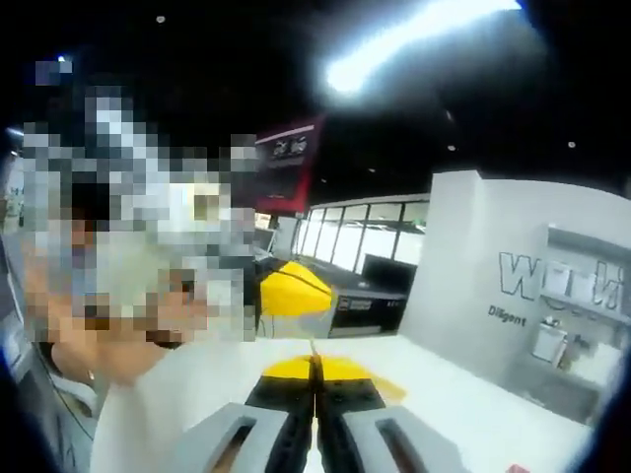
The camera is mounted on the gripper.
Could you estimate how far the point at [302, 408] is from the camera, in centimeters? 5.7 centimeters.
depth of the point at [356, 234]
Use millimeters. 4530 millimeters.
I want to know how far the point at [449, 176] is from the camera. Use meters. 2.256 meters.
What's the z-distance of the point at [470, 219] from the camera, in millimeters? 2026 millimeters.
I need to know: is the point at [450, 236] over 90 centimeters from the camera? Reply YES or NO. YES.
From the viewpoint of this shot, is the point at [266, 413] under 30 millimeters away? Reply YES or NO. NO.
